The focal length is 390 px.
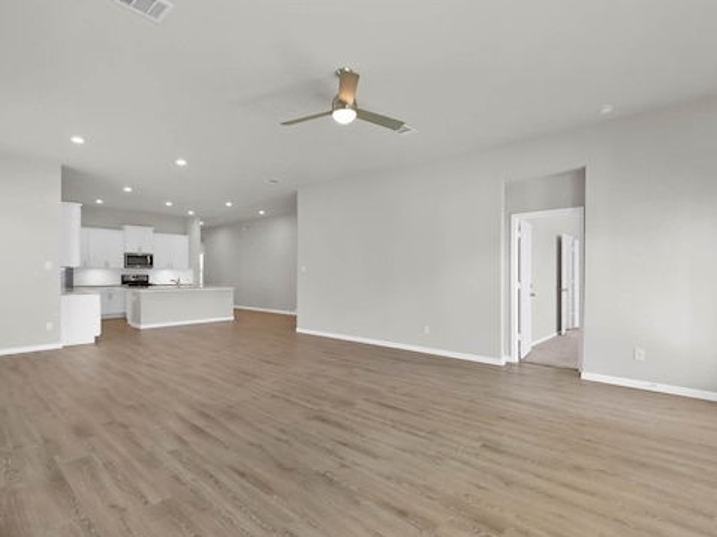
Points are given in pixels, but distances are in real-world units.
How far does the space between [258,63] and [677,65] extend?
3.41 metres

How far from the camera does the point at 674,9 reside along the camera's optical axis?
2694mm

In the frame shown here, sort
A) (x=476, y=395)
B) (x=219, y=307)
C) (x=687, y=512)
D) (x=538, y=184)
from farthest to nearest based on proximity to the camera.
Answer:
(x=219, y=307)
(x=538, y=184)
(x=476, y=395)
(x=687, y=512)

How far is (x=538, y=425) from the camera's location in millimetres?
3292

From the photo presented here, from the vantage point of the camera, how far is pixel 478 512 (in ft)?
6.79

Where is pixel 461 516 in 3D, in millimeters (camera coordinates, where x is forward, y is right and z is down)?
(2025, 522, 1271)

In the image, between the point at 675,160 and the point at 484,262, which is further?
the point at 484,262

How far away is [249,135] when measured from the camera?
475 centimetres

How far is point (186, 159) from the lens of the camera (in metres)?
5.69

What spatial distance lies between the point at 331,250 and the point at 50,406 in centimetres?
486

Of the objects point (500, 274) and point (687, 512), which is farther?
point (500, 274)

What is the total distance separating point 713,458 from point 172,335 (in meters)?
7.44

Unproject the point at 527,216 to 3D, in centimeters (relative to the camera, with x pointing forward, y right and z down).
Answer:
(539, 223, -69)

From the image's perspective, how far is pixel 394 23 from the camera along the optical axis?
8.78ft

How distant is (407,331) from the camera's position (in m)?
6.28

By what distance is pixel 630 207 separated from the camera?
14.7 ft

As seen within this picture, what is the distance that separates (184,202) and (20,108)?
5.52 meters

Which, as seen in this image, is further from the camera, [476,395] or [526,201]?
[526,201]

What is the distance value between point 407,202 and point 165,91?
382 cm

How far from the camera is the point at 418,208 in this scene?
6.20 meters

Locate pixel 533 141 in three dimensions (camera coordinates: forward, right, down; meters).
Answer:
(5.11, 2.18, -1.59)

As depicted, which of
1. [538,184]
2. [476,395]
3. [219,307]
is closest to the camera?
[476,395]

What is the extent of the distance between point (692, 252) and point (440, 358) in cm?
305
